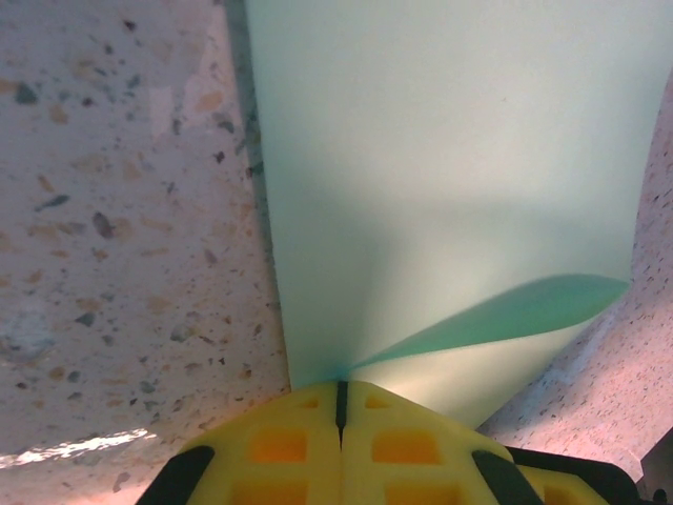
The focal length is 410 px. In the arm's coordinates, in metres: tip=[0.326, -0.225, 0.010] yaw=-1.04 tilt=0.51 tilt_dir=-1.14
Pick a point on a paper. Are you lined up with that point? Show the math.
Paper: pixel (456, 144)
Where the gripper would land: (338, 397)
Gap right in the picture ~ 0.025 m
Gap up in the picture ~ 0.055 m
Picture right, in the arm's axes = (cos(yaw), sin(yaw)) = (cos(-1.04), sin(-1.04)) = (0.506, -0.862)
Picture up, in the arm's axes = (-sin(yaw), cos(yaw)) = (0.862, 0.506)
Move = gap right * picture right + gap up * picture up = 0.025 * (0.506, -0.862) + 0.055 * (0.862, 0.506) = (0.060, 0.006) m
Goal = tip + move = (0.326, -0.225) + (0.060, 0.006) = (0.386, -0.219) m
Length of the move = sqrt(0.060**2 + 0.006**2) = 0.060 m
Lined up (within 0.02 m)? 0.060 >= 0.02, so no
